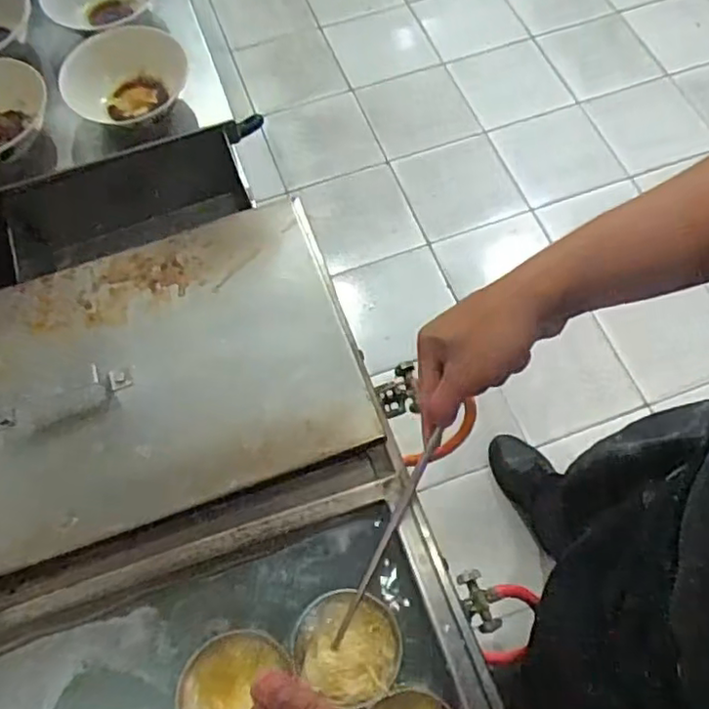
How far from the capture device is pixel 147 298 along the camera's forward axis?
0.70 metres

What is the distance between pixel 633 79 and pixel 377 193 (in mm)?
871

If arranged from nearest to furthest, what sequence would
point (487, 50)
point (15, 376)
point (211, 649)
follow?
1. point (211, 649)
2. point (15, 376)
3. point (487, 50)

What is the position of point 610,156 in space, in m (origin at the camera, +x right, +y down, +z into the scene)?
(0.741, -0.572, 1.861)

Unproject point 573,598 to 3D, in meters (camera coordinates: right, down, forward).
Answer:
(0.212, 0.235, 0.621)

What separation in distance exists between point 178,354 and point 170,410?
0.06 metres

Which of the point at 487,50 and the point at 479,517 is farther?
the point at 487,50

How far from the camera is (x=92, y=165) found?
799 mm

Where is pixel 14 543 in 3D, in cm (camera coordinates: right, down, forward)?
(-31.1, 17.2, 58.7)

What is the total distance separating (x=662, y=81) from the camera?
6.374ft

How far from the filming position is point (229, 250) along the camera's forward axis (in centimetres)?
70.0

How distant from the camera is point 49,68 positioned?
0.86 m

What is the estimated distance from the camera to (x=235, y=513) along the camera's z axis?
605 mm

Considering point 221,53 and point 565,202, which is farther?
point 221,53

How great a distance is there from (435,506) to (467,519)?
0.250 ft

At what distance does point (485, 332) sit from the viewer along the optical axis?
0.47 metres

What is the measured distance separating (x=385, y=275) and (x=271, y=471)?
1130mm

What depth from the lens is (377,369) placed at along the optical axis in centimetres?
154.1

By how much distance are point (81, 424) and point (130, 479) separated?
0.08m

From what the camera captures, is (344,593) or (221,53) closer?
(344,593)

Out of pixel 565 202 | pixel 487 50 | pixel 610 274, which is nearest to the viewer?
pixel 610 274

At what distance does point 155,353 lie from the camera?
0.66 m

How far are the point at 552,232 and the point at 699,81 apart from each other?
0.76m
